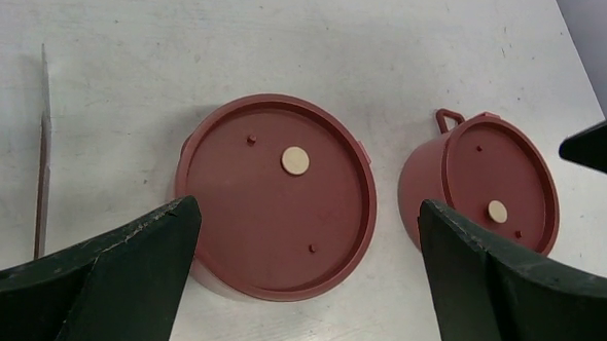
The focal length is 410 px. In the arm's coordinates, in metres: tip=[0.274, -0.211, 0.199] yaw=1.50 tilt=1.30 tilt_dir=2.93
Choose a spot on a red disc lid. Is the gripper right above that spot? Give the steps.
Red disc lid: pixel (278, 176)
Going straight down, the gripper lands at: (222, 253)
Error right in the image ≈ 0.034 m
Error up in the image ≈ 0.057 m
Image right, in the arm's axes = (cos(yaw), sin(yaw)) = (cos(1.50), sin(1.50)) = (0.071, 0.997)
Image up, in the arm's axes = (-sin(yaw), cos(yaw)) = (-0.997, 0.071)
Move = error right × image right + error up × image up = 0.034 × (0.071, 0.997) + 0.057 × (-0.997, 0.071) = (-0.054, 0.038) m
New position = tip + move = (0.274, -0.211) + (-0.054, 0.038) = (0.220, -0.173) m
Distance to move = √((-0.054)² + 0.038²) = 0.066 m
Lined up (within 0.02 m)? 0.066 ≥ 0.02, so no
